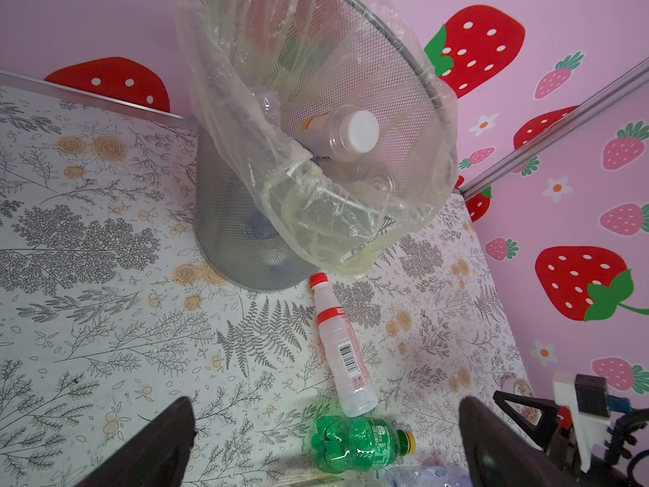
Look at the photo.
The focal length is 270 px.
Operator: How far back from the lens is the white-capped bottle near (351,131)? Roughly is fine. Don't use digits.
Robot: twenty-nine centimetres
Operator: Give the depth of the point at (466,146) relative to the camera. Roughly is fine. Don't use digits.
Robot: seventy-two centimetres
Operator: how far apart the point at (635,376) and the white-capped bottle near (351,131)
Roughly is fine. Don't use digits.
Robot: seventy-eight centimetres
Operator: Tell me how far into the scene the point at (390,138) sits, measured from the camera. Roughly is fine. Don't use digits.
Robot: thirty-four centimetres
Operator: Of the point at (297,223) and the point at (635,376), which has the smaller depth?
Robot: the point at (297,223)
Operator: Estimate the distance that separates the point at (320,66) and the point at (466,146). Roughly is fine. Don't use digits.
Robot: fifty-two centimetres
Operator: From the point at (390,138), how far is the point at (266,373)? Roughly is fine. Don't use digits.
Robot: thirty-four centimetres
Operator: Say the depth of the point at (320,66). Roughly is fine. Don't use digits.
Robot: thirty-five centimetres
